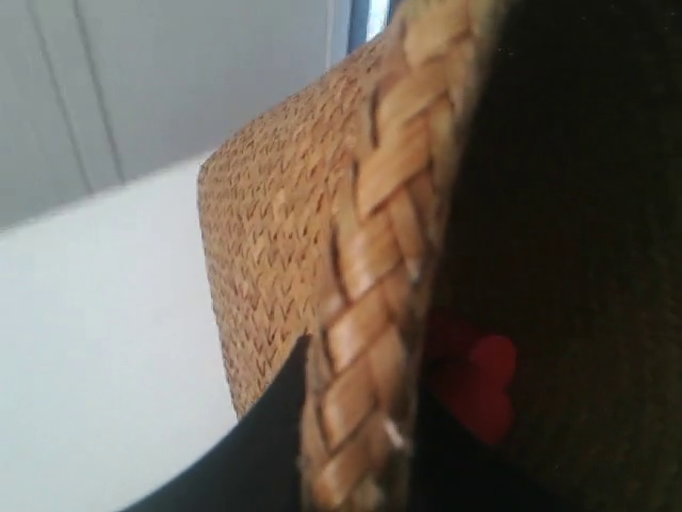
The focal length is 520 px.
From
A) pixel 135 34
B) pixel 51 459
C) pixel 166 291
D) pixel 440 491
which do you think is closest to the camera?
pixel 440 491

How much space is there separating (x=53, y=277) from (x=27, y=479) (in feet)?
0.733

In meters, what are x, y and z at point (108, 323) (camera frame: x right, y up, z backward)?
(-0.232, -0.092, -0.531)

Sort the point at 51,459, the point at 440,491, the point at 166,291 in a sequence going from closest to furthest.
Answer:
the point at 440,491
the point at 51,459
the point at 166,291

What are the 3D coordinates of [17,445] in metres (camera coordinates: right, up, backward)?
(-0.265, -0.176, -0.437)

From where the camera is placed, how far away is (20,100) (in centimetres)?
63.8

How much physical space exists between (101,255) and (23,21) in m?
0.280

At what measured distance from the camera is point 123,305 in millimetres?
548

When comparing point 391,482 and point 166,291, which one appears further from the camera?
point 166,291

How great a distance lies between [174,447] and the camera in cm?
43.9

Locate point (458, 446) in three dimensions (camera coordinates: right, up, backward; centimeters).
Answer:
(1.7, -3.0, -7.4)

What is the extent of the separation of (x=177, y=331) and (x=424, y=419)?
0.483m

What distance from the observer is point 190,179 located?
2.337ft

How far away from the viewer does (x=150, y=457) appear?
43.3 centimetres

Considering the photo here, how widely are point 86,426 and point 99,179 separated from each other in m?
0.406

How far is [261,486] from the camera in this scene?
0.208 ft

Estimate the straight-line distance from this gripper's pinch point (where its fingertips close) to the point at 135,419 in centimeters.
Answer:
40.2

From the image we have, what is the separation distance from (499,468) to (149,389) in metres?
0.466

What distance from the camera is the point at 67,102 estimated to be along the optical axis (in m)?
0.676

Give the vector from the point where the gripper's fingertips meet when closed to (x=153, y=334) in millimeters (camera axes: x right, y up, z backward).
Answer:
(-185, -69, -403)

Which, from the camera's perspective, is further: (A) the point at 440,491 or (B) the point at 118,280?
(B) the point at 118,280

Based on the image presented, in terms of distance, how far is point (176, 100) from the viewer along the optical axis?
773 mm

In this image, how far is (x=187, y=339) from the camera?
20.41 inches

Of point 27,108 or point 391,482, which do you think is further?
point 27,108

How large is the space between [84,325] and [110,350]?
0.045 m

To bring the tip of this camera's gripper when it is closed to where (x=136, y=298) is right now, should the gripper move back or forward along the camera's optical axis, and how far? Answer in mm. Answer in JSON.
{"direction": "forward", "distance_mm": 436}

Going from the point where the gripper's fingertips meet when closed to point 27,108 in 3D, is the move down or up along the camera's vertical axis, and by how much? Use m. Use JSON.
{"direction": "up", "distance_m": 0.183}
